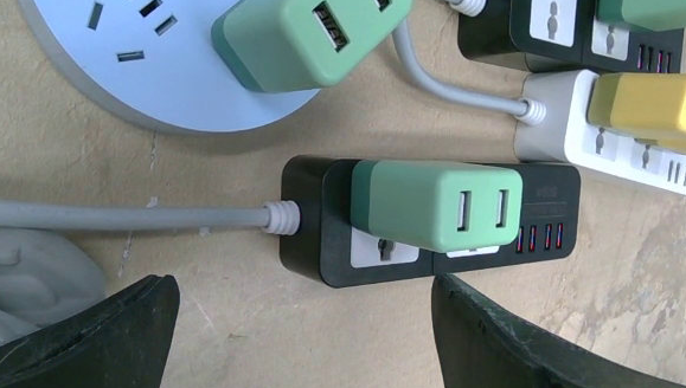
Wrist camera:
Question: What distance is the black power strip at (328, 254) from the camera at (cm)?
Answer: The depth is 18.5 centimeters.

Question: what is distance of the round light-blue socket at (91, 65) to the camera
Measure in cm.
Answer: About 13.9 centimeters from the camera.

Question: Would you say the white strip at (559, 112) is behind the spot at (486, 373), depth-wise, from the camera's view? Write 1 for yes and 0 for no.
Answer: 1

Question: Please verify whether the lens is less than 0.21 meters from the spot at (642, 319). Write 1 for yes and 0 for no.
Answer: 0

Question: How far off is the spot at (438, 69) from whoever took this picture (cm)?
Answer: Depth: 24.8 centimeters.

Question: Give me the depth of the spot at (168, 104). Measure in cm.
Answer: It's 15.1 centimeters away.

